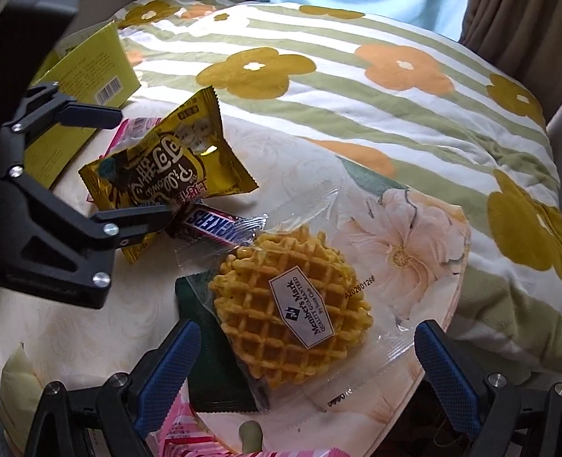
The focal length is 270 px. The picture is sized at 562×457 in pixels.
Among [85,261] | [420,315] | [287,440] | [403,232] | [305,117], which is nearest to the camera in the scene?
[85,261]

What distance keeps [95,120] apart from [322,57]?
0.646m

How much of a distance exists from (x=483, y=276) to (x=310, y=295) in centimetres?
29.0

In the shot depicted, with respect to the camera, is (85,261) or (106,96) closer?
(85,261)

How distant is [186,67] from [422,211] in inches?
30.17

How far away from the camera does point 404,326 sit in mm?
150

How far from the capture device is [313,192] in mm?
206

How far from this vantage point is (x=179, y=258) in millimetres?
192

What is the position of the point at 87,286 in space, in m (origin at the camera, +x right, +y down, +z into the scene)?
(-0.078, 0.021, 0.085)

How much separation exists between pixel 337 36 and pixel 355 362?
865 mm

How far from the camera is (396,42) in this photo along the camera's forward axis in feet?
2.076

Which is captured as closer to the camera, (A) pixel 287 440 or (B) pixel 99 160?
(A) pixel 287 440

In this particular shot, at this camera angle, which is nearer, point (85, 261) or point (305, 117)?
point (85, 261)

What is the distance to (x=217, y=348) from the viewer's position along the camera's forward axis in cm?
15.1

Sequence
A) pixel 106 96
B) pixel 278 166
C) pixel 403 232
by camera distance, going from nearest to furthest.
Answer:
pixel 403 232 < pixel 278 166 < pixel 106 96

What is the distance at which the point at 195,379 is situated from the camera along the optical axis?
14.7 centimetres

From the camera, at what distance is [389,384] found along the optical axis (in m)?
0.130

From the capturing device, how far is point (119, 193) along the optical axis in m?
0.172

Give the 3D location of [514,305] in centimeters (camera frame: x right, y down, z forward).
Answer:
(31.9, 10.0, 25.1)

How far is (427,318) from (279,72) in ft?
2.095

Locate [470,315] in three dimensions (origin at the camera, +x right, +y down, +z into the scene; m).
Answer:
(0.249, 0.112, 0.275)

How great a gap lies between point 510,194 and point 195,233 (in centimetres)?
47.7

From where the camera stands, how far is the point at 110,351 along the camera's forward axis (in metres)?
0.162
